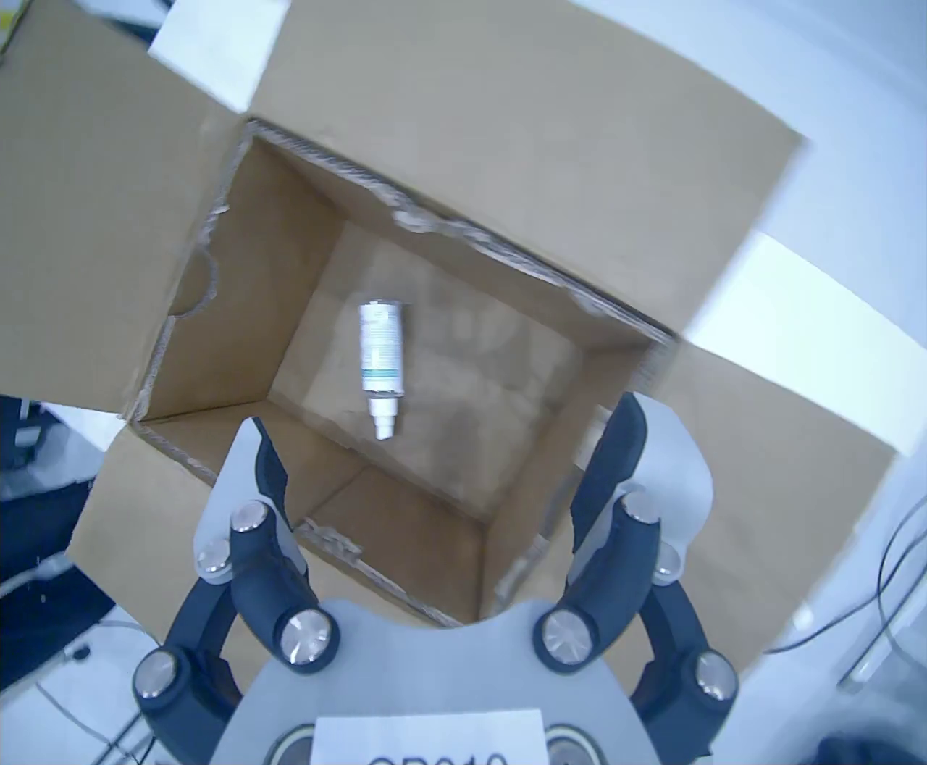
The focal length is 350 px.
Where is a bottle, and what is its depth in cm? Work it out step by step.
Pixel: (379, 356)
Opposite edges: (381, 300), (383, 440)
Size in the image = √((383 − 381)² + (440 − 300)²) = 140 px
Physical size ≈ 13.8 cm
Depth = focal length × physical size ÷ size in the image = 350 × 13.8 ÷ 140 = 34.5 cm
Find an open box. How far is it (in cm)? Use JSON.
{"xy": [506, 108], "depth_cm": 18.7}
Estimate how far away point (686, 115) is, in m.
0.174
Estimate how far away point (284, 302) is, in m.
0.336
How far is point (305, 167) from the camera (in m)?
0.239
